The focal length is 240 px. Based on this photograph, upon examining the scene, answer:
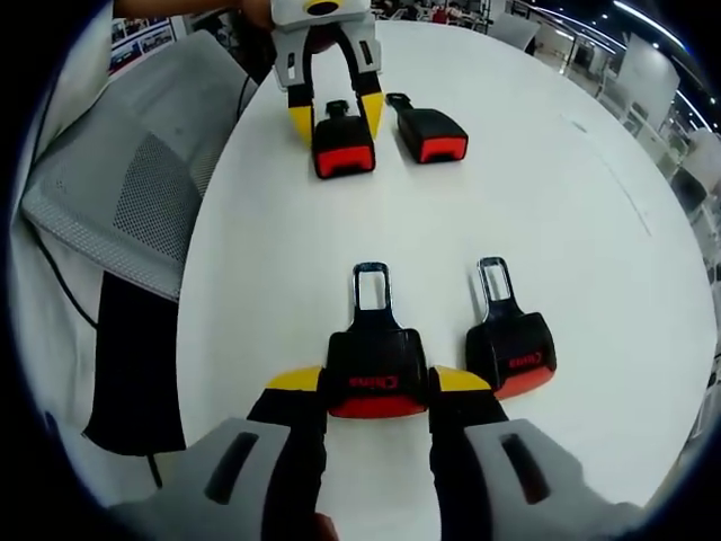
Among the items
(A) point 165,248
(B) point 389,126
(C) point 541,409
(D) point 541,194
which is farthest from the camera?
(B) point 389,126

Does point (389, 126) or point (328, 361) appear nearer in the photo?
point (328, 361)

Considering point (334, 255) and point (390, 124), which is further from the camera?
point (390, 124)

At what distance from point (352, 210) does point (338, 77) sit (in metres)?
0.34

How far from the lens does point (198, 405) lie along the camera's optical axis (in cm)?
11.7

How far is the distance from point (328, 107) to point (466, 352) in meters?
0.29

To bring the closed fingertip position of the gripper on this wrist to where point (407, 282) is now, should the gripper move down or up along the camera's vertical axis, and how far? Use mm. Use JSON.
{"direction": "up", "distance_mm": 54}

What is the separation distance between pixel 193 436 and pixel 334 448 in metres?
0.11

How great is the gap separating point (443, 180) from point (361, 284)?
0.411 feet

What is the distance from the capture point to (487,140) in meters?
0.23

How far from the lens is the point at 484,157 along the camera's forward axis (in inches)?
8.69

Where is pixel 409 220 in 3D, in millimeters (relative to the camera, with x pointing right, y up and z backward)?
(33, 39, -180)

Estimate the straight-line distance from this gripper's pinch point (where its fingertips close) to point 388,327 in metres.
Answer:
0.03

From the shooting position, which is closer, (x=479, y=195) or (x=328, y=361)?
(x=328, y=361)

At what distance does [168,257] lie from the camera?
165mm

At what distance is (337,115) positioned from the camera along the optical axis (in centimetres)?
23.1

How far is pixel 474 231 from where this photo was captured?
0.17 meters

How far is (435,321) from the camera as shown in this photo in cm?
14.4

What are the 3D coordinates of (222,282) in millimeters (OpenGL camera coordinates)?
(-110, -9, -160)

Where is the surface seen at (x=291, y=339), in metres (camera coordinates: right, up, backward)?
(-0.047, -0.044, -0.141)

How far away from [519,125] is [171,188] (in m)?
0.47

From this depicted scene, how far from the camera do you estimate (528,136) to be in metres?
0.24

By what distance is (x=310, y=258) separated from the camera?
167 millimetres

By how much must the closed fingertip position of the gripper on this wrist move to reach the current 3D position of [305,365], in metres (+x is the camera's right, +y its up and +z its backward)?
(-0.041, 0.004, -0.008)

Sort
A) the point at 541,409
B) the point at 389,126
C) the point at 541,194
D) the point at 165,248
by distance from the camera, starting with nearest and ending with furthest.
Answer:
the point at 541,409, the point at 165,248, the point at 541,194, the point at 389,126

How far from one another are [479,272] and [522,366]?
0.07 meters

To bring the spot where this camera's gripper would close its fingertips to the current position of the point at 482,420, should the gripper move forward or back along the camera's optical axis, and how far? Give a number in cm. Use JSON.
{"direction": "back", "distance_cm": 6.3}
